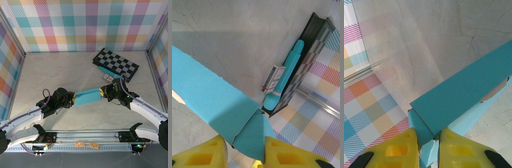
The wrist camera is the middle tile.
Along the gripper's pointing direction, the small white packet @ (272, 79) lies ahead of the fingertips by 0.30 m.
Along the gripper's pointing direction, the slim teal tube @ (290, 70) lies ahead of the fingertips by 0.35 m.
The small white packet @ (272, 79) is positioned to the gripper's right.
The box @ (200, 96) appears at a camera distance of 0.10 m.
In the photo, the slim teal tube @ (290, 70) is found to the right of the gripper.
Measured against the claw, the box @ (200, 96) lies left.
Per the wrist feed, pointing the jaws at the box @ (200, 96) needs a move up.
